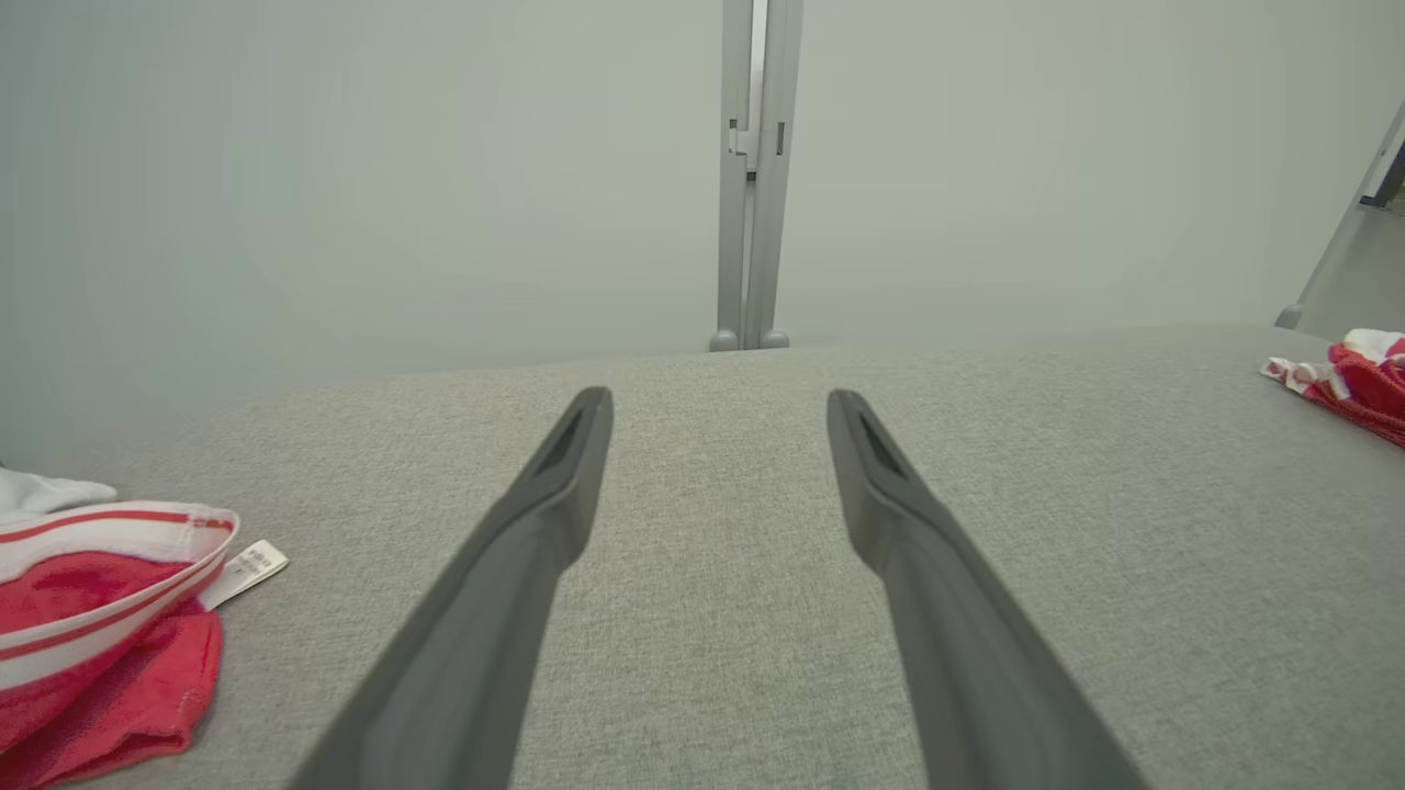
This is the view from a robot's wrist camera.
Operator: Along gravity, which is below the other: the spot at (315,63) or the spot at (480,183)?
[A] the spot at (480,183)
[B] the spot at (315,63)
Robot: [A]
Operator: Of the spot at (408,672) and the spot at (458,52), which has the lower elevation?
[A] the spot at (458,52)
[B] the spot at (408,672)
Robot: [B]
